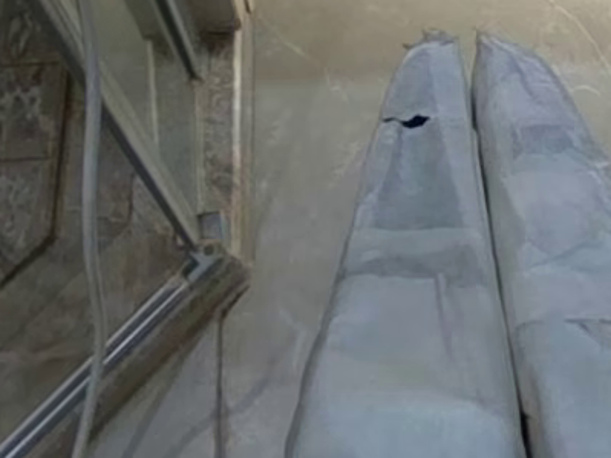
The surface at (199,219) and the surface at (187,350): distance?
They're about 81 mm apart.
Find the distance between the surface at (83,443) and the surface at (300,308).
~149 mm
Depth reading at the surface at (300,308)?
The depth is 639 mm.
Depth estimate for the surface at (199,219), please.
Looks like 613 mm.
